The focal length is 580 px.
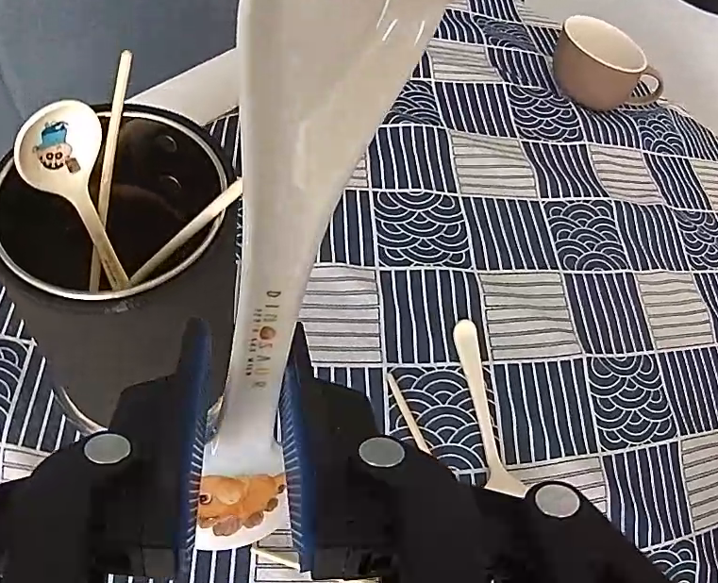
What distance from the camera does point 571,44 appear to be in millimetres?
513

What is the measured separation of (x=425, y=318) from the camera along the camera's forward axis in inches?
15.50

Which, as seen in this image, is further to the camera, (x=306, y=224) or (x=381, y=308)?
(x=381, y=308)

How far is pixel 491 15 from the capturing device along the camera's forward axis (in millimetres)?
624

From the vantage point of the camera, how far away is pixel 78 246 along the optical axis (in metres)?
0.251

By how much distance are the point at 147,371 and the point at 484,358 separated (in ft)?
0.754

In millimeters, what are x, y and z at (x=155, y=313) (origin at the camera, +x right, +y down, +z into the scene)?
(-72, 9, 198)

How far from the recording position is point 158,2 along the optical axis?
1.259 feet

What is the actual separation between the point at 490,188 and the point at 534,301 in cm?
10.7

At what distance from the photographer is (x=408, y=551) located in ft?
0.223

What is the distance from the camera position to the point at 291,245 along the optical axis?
3.85 inches

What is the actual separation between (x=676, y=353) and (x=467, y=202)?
0.705 feet

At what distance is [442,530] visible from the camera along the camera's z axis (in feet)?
0.233

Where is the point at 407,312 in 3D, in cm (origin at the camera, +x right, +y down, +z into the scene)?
(3.3, 1.5, 39.3)

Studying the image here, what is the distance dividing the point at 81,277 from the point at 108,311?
0.295ft

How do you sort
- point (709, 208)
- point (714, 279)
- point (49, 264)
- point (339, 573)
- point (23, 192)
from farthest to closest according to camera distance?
1. point (709, 208)
2. point (714, 279)
3. point (49, 264)
4. point (23, 192)
5. point (339, 573)

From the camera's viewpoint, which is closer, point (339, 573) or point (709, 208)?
point (339, 573)

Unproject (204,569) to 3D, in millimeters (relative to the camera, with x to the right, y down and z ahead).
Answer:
(-75, 153, 281)

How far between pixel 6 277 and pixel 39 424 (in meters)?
0.156

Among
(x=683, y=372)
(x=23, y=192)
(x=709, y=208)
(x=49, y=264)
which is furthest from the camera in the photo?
(x=709, y=208)

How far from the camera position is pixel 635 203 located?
0.489 metres

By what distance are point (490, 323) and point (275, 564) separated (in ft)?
0.696

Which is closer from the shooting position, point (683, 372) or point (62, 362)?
point (62, 362)
